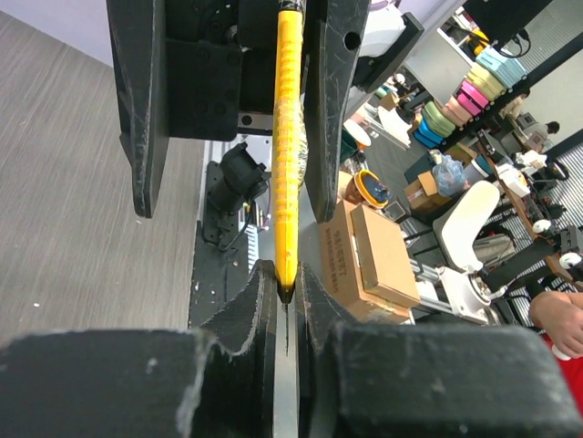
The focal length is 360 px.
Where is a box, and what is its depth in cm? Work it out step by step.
Position in the image: (385, 266)
Edge pixels: (371, 210), (394, 303)
Size in pixels = sqrt((394 - 371)**2 + (303 - 210)**2) = 96 px
Physical size ~ 20.5 cm
Distance = focal length * physical size / size in pixels = 360 * 20.5 / 96 = 76.9 cm
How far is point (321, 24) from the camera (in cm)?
15.0
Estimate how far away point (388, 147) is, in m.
4.051
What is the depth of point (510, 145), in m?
4.628
